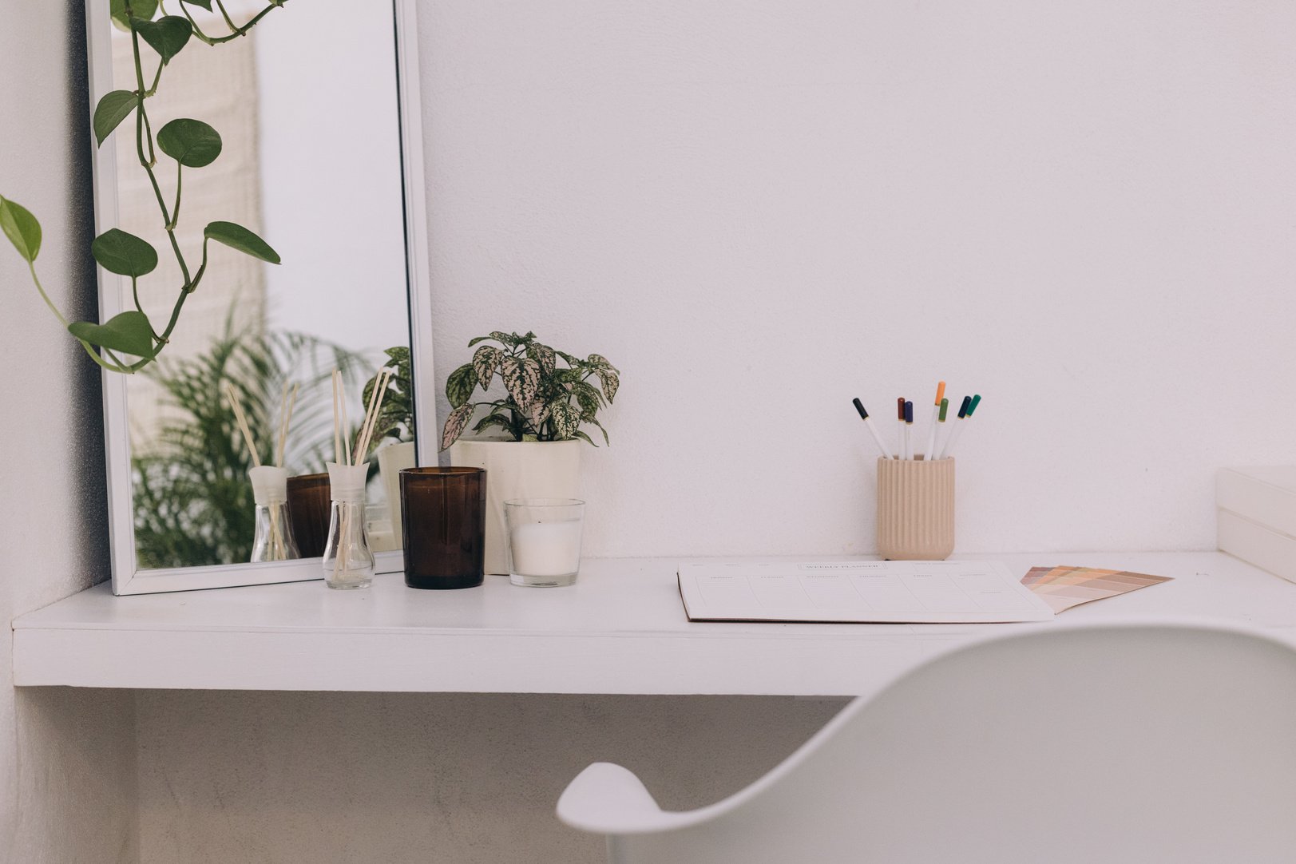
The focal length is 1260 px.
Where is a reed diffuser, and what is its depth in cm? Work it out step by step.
Position in the image: (350, 493)
Edges: (342, 587), (384, 370)
Size in the image = √((384 - 342)² + (587 - 370)²) = 221 px
Physical size ≈ 19.5 cm
Distance = focal length × physical size / size in the image = 1260 × 19.5 / 221 = 111.2 cm
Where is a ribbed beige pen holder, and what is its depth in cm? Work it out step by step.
Position in the image: (915, 509)
Edges: (915, 459), (915, 560)
Size in the image = 560 - 459 = 101 px
Physical size ≈ 9.4 cm
Distance = focal length × physical size / size in the image = 1260 × 9.4 / 101 = 117.3 cm
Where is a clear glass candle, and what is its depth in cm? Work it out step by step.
Position in the image: (544, 540)
Edges: (539, 587), (547, 497)
Size in the image = √((547 - 539)² + (587 - 497)²) = 90 px
Physical size ≈ 7.8 cm
Distance = focal length × physical size / size in the image = 1260 × 7.8 / 90 = 109.2 cm
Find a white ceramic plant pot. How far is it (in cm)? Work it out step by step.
Position in the image: (517, 481)
Edges: (484, 568), (553, 441)
Size in the image = √((553 - 484)² + (568 - 441)²) = 145 px
Physical size ≈ 13.2 cm
Distance = focal length × physical size / size in the image = 1260 × 13.2 / 145 = 114.7 cm
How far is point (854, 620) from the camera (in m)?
0.977
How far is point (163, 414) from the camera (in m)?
1.108
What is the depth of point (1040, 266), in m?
1.233
